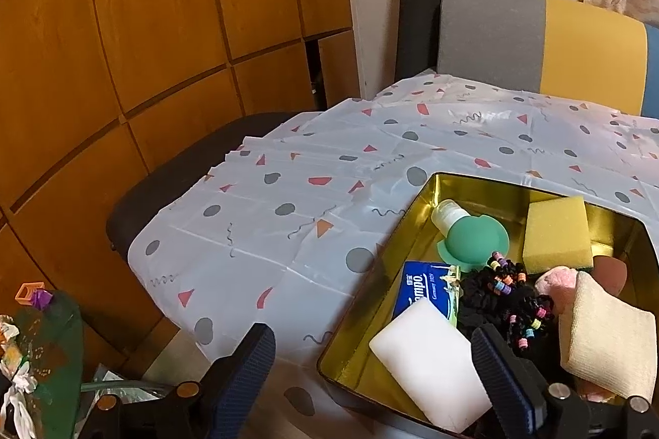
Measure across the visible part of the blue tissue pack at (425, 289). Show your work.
Real size ≈ 5.2 cm
Endpoints: (399, 289), (458, 291)
Size in the image = √((458 - 399)² + (291 - 289)²) = 59 px
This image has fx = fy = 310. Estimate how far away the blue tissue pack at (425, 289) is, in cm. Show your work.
Depth = focal length · real size / size in the image = 310 · 5.2 / 59 = 27.3 cm
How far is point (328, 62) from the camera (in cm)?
117.8
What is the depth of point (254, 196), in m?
0.462
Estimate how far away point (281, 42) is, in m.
0.924
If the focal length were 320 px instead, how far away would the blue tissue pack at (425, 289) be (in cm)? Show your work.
Depth = focal length · real size / size in the image = 320 · 5.2 / 59 = 28.2 cm
